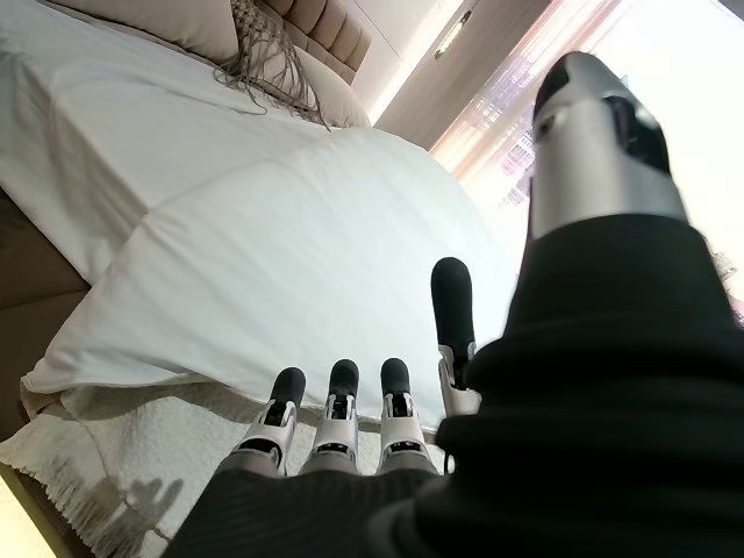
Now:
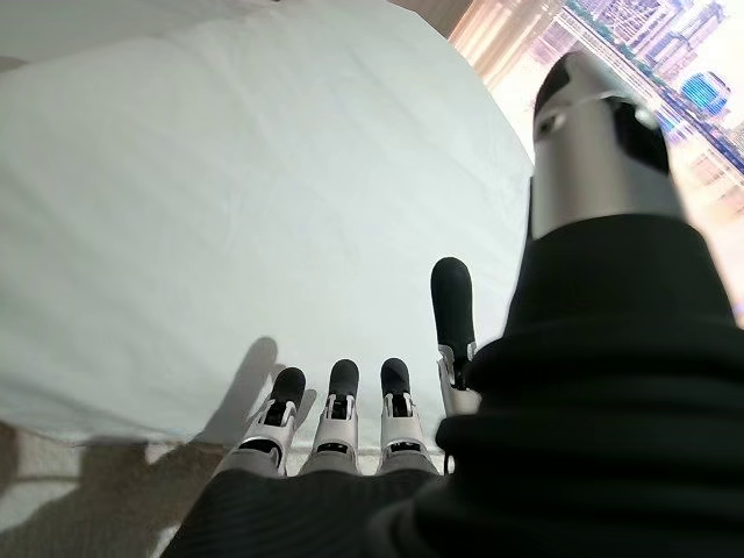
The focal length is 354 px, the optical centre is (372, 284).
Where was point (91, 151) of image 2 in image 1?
[262, 235]
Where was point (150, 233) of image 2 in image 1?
[297, 285]
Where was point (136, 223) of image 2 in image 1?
[290, 279]
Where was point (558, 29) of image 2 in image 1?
[519, 150]
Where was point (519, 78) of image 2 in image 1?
[487, 183]
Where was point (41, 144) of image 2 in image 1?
[238, 229]
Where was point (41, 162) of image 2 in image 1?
[240, 239]
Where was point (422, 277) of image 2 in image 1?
hidden
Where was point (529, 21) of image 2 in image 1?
[496, 142]
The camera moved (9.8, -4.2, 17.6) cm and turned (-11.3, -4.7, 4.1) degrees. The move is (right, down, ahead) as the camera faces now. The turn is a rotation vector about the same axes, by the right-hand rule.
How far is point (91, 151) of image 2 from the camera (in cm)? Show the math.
Same point in image 1: (262, 235)
Lens distortion: small
Without the rotation = (262, 235) rotated by (11.3, 4.7, -4.1) degrees = (283, 170)
Shift in x = 283 − 91 = 192 px
Pixels from centre = 283 − 372 = -89 px
Depth = (focal length × move right − pixels from centre × move ahead) / shift = (354 × 9.8 − (-89) × 17.6) / 192 = (3469.2 − (-1566.4)) / 192 = 5035.6 / 192 = 26.2 cm
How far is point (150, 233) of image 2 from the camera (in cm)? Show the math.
Same point in image 1: (297, 285)
Lens distortion: small
Without the rotation = (297, 285) rotated by (11.3, 4.7, -4.1) degrees = (324, 219)
Shift in x = 324 − 150 = 174 px
Pixels from centre = 324 − 372 = -48 px
Depth = (focal length × move right − pixels from centre × move ahead) / shift = (354 × 9.8 − (-48) × 17.6) / 174 = (3469.2 − (-844.8)) / 174 = 4314 / 174 = 24.8 cm
